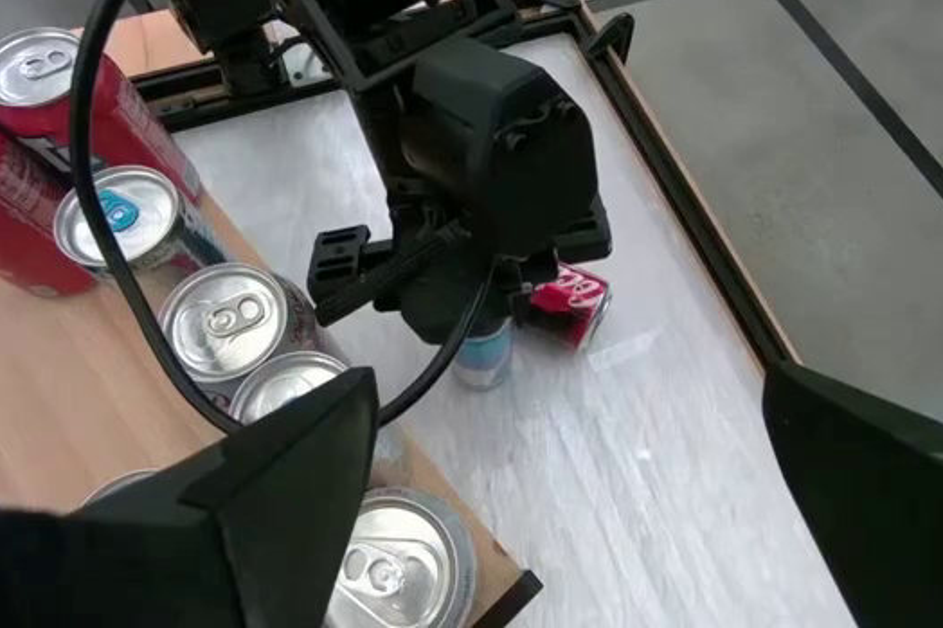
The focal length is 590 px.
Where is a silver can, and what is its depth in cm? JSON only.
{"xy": [238, 319], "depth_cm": 24.5}
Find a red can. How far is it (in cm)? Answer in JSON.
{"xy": [2, 195], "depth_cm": 29.8}
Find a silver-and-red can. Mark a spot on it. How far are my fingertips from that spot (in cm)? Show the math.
Where the fingertips would meet: at (573, 402), depth ≈ 10.9 cm
Silver-and-red can: at (571, 301), depth ≈ 47.7 cm
Forward = object depth − fingertip depth = 47.7 − 10.9 = 36.8 cm
Right of the fingertips ≈ 3.4 cm
Down from the fingertips ≈ -2.0 cm
Distance = √(forward² + right² + down²) = √(36.8² + 3.4² + (-2.0)²) = 37.0 cm
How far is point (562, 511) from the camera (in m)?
0.47
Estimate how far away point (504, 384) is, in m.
0.52
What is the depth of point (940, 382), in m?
1.44
